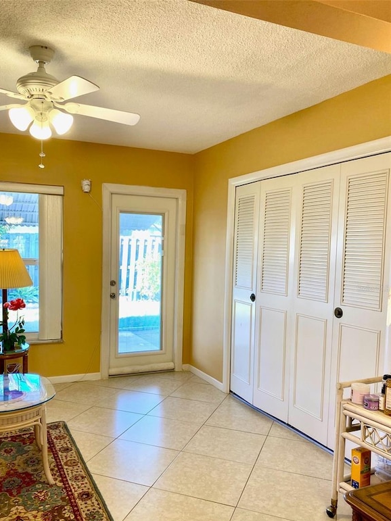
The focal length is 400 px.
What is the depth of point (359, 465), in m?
2.047
